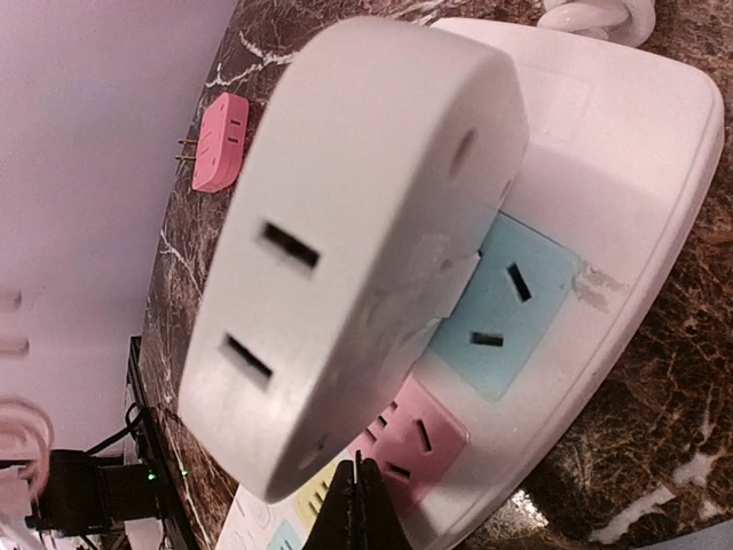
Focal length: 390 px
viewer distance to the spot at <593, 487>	7.8 cm
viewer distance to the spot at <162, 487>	32.8 cm
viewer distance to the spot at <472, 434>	7.6 cm
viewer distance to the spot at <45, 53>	25.7 cm
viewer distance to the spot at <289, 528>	12.4 cm
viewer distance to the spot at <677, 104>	4.8 cm
